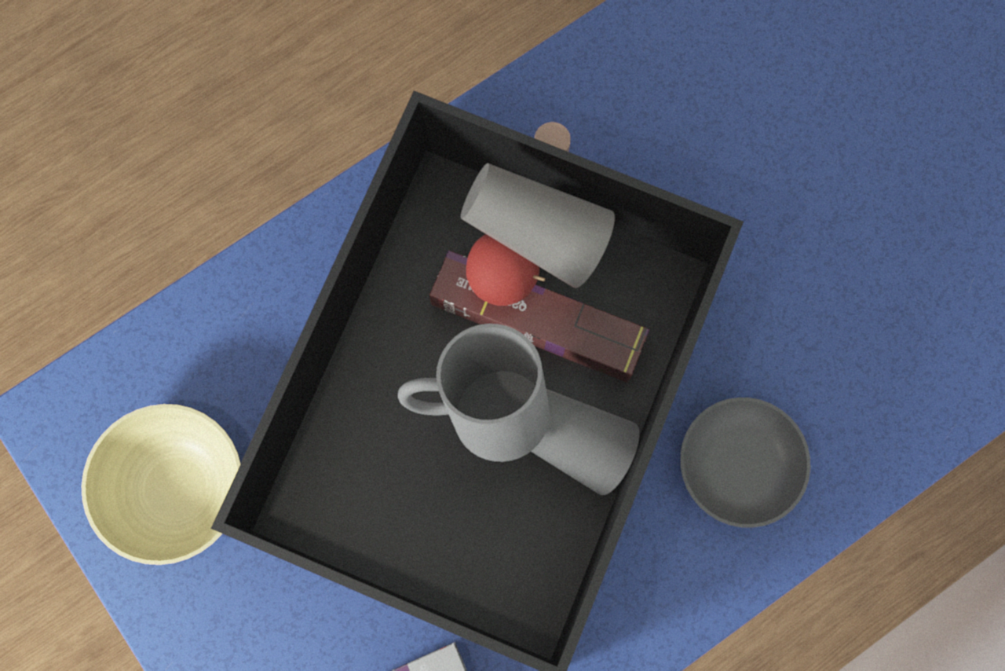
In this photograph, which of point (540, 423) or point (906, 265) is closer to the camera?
point (540, 423)

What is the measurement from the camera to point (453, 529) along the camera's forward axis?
1085 mm

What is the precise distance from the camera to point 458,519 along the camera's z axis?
1.087 m

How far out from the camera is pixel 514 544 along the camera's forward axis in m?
1.083

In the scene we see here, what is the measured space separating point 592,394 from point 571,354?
4.5 cm

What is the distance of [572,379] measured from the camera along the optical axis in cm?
111.4

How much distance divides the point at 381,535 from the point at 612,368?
252mm

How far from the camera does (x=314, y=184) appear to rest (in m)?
1.880

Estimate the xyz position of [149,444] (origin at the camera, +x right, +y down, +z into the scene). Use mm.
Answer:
(-313, 96, 1090)

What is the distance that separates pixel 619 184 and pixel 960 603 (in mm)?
920

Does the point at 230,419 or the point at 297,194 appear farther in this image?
the point at 297,194

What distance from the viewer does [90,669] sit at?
1729 millimetres

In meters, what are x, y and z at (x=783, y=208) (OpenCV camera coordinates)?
(0.264, -0.119, 1.152)

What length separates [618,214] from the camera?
1108mm

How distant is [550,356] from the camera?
111.8 centimetres

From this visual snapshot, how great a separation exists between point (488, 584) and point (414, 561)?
0.223 feet
